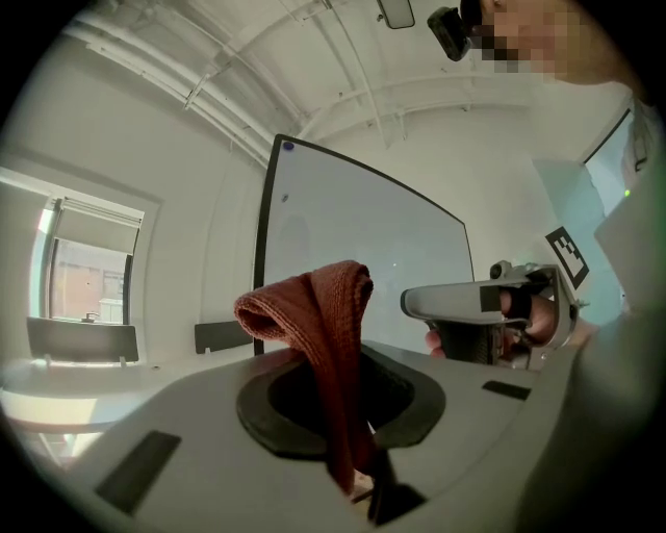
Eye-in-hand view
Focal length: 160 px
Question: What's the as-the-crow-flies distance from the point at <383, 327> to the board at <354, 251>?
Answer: 23.4cm

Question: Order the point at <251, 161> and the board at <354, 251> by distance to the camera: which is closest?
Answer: the board at <354, 251>

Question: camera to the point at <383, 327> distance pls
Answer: 42.4cm

